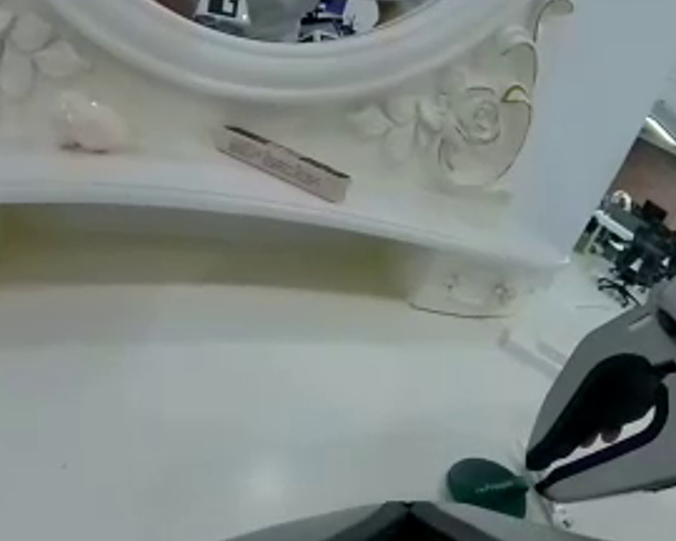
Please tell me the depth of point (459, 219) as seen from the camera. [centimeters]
37.4
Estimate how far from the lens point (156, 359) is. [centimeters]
23.6
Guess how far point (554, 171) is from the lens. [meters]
0.500
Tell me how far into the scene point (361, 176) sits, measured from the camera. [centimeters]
39.7
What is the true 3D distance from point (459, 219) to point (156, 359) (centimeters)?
29.9
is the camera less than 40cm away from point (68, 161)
yes
